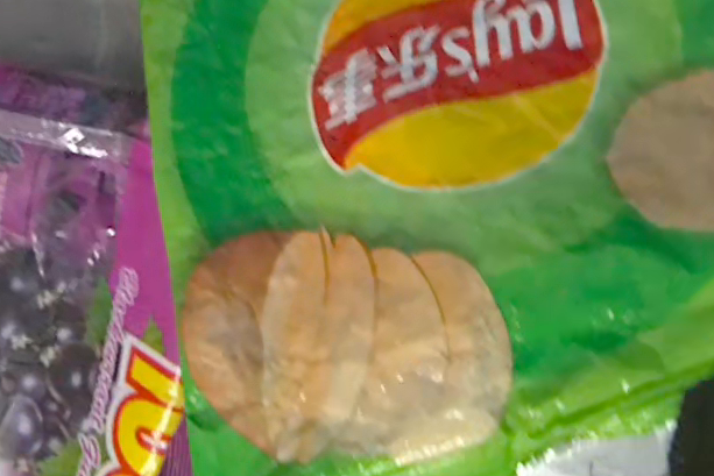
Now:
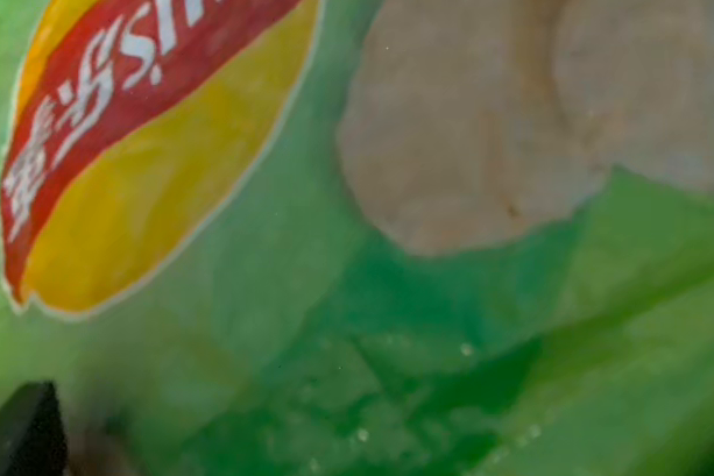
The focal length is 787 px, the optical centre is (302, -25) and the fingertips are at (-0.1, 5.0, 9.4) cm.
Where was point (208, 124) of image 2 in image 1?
[519, 117]
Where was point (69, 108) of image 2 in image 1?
[394, 66]
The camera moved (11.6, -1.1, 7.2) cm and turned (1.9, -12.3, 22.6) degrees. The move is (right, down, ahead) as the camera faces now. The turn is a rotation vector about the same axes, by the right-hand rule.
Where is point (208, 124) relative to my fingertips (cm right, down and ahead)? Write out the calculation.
In image 1: (519, 117)
Lens distortion: small
With the camera's turn undone = (519, 117) rotated by (-1.9, 12.3, -22.6) degrees = (762, 19)
Parallax in x = 762 - 208 = 554 px
Pixels from centre = 762 - 302 = 460 px
Depth = (focal length × move right - pixels from centre × move ahead) / parallax = (787 × 11.6 - 460 × 7.2) / 554 = (9129.2 - 3312) / 554 = 5817.2 / 554 = 10.5 cm
Right of the camera = (x - centre x) × depth / focal length = (208 - 302) × 10.5 / 787 = -1.3 cm
Down from the camera = (y - centre y) × depth / focal length = (124 - (-25)) × 10.5 / 787 = 2.0 cm
From the fingertips = (right, down, depth) - fingertips = (-1.3, 2.0, 10.5) - (-0.1, 5.0, 9.4) = (-1.2, -3.0, 1.1) cm
Would closing now pinch that exact spot? no
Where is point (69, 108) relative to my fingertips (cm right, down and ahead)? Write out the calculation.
In image 1: (394, 66)
Lens distortion: small
With the camera's turn undone = (394, 66) rotated by (-1.9, 12.3, -22.6) degrees = (604, 18)
Parallax in x = 604 - 69 = 535 px
Pixels from centre = 604 - 302 = 302 px
Depth = (focal length × move right - pixels from centre × move ahead) / parallax = (787 × 11.6 - 302 × 7.2) / 535 = (9129.2 - 2174.4) / 535 = 6954.8 / 535 = 13.0 cm
Right of the camera = (x - centre x) × depth / focal length = (69 - 302) × 13.0 / 787 = -3.8 cm
Down from the camera = (y - centre y) × depth / focal length = (108 - (-25)) × 13.0 / 787 = 2.2 cm
From the fingertips = (right, down, depth) - fingertips = (-3.8, 2.2, 13.0) - (-0.1, 5.0, 9.4) = (-3.7, -2.8, 3.6) cm
Would closing now pinch that exact spot? no
